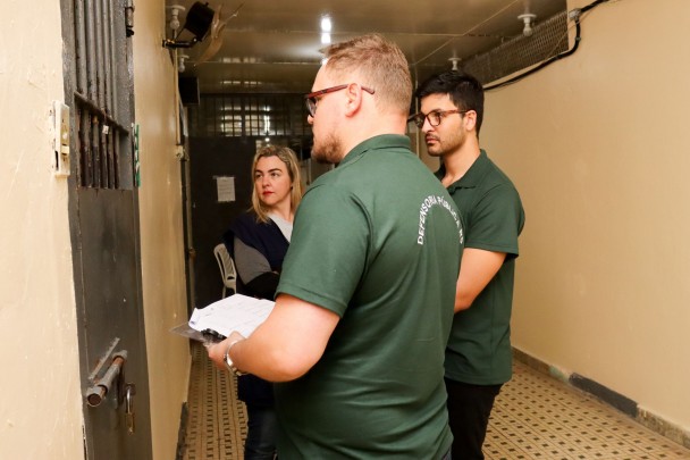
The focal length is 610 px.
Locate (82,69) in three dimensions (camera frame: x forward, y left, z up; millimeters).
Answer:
(1094, 472, 288)

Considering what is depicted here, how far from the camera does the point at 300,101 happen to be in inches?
268

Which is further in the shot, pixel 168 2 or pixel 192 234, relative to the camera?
pixel 192 234

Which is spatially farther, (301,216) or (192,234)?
(192,234)

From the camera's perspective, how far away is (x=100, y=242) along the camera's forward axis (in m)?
1.12

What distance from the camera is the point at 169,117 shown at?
311 cm

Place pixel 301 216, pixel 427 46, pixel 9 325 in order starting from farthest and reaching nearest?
pixel 427 46 > pixel 301 216 > pixel 9 325

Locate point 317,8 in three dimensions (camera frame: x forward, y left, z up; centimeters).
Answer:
(374, 17, 136)

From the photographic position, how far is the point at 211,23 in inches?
127

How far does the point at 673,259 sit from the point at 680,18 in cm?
108

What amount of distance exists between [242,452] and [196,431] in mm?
403

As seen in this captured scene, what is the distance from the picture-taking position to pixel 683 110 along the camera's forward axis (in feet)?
8.84

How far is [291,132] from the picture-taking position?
22.4ft

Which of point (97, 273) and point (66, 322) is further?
point (97, 273)

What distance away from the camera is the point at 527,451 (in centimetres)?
282

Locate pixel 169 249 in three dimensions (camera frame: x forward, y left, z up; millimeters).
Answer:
(2623, 756, -83)

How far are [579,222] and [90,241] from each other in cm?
308

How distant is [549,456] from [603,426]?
1.63 ft

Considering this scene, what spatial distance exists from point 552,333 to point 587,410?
69 cm

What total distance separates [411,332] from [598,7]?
9.30 feet

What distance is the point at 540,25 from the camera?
3939 mm

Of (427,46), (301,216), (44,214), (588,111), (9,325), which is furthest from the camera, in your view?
(427,46)

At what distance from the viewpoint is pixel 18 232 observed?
2.25 ft
